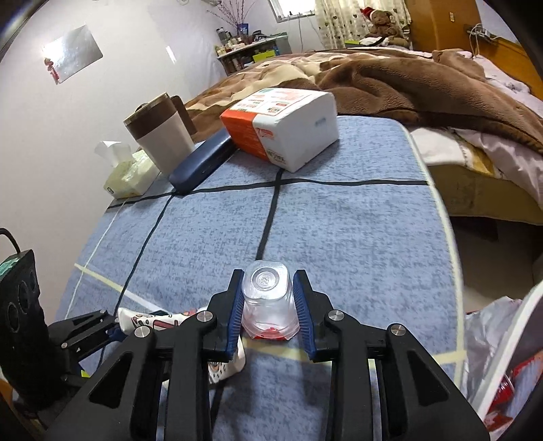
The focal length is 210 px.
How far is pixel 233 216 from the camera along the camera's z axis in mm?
214

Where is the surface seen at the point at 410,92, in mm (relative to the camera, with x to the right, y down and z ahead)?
(348, -323, 337)

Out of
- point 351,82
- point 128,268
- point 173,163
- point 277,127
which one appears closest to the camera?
point 277,127

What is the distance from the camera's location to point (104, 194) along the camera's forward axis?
1036 millimetres

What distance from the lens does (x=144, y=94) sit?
3.739 ft

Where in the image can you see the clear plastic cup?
(268, 305)

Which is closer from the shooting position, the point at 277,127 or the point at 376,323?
the point at 376,323

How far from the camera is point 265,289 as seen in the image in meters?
0.139

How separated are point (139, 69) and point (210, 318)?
5.904 feet

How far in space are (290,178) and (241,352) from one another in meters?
0.171

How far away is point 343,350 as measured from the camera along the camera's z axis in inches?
2.24

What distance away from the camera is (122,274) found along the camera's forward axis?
220 millimetres

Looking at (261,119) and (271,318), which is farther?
(261,119)

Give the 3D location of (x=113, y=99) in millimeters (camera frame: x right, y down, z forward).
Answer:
(-1025, -853, 932)

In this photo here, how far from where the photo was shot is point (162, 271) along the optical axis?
200 millimetres

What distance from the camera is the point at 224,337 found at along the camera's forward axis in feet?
0.227

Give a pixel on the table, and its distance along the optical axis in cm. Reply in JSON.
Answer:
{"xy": [339, 237], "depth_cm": 15.8}

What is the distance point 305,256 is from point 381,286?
0.205 ft

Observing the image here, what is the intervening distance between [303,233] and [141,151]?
36.1cm
